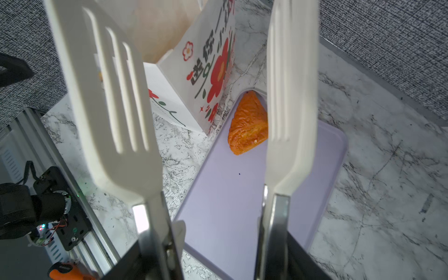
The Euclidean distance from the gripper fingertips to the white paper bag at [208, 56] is 18.0 centimeters.
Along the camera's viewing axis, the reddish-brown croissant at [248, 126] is 34.3 centimeters out.
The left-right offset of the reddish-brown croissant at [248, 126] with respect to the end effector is 7.2 centimeters to the right.
